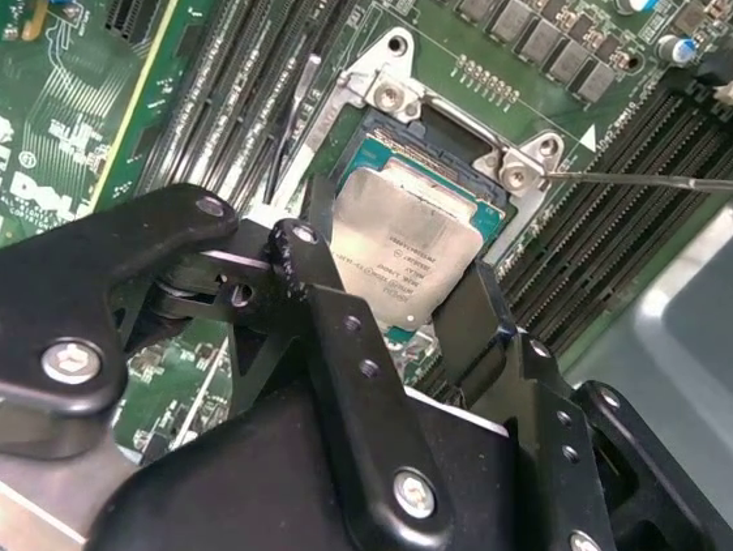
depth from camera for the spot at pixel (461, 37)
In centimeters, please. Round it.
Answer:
Roughly 15 centimeters.
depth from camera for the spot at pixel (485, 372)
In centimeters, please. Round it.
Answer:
Roughly 13 centimeters.
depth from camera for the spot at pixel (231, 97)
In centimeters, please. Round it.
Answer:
Roughly 15 centimeters.
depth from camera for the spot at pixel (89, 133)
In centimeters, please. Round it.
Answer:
Roughly 16 centimeters.
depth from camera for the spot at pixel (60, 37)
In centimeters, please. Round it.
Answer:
Roughly 15 centimeters.
